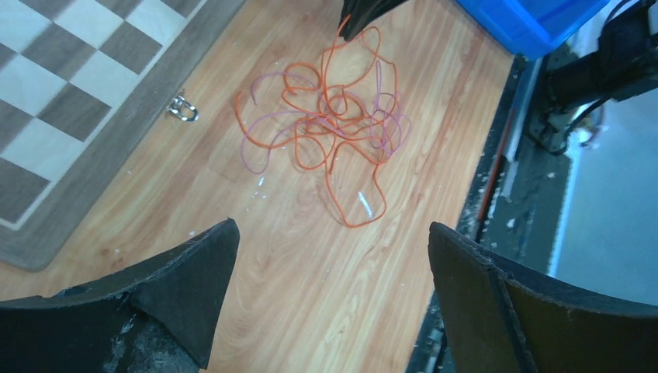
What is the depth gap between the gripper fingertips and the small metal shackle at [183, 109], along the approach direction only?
around 143 mm

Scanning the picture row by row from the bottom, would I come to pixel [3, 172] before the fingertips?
no

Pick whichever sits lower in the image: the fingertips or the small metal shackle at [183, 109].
the fingertips

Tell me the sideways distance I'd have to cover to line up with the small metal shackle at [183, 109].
124 mm left

